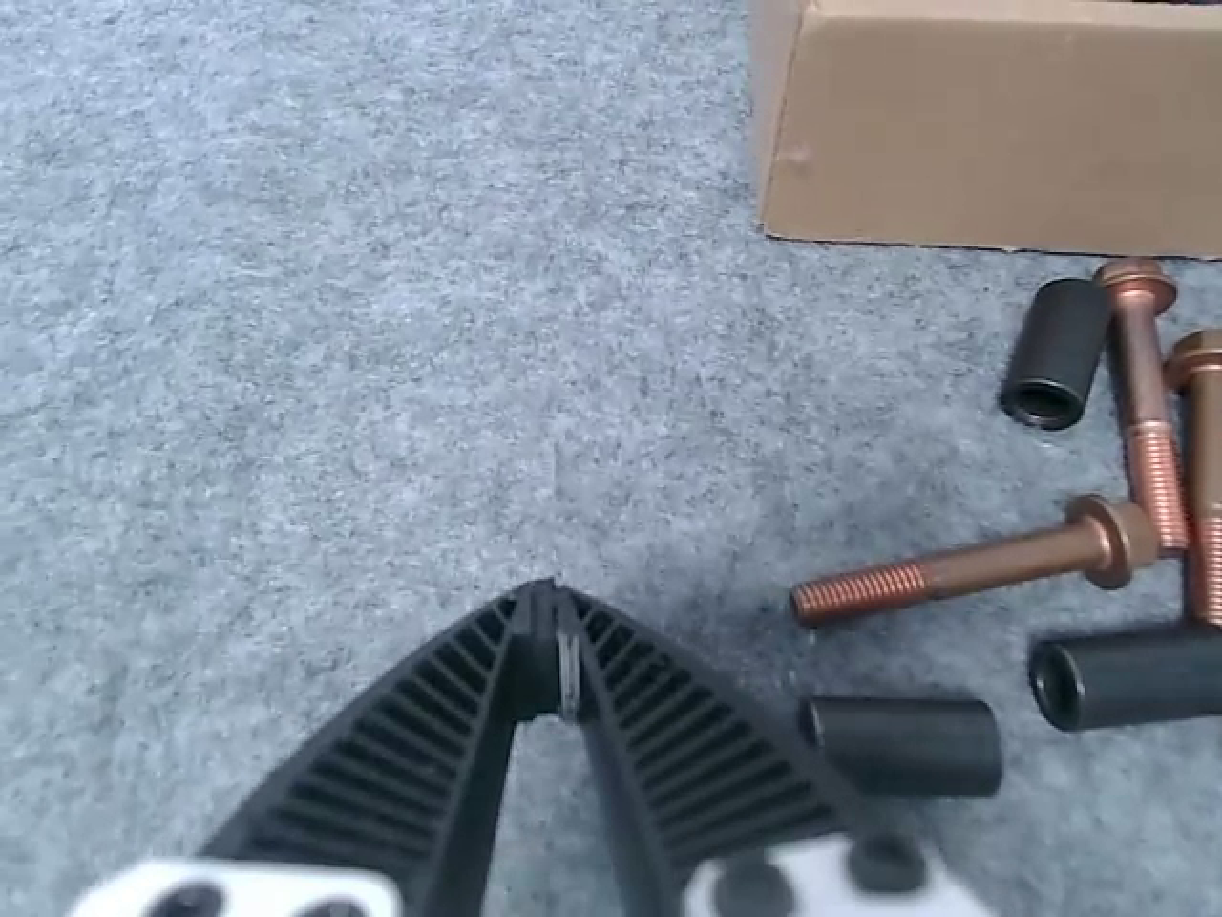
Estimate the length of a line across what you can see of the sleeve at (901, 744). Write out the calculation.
Real size ≈ 1.7 cm
Edges: (901, 795), (902, 698)
Apparent size = √((902 − 901)² + (795 − 698)²) = 97 px
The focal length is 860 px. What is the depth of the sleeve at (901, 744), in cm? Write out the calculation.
Depth = focal length × real size / apparent size = 860 × 1.7 / 97 = 15.1 cm
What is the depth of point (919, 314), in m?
0.225
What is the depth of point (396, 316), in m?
0.227
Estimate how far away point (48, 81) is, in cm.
27.7
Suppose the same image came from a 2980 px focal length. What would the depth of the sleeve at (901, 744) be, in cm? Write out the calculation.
Depth = focal length × real size / apparent size = 2980 × 1.7 / 97 = 52.2 cm
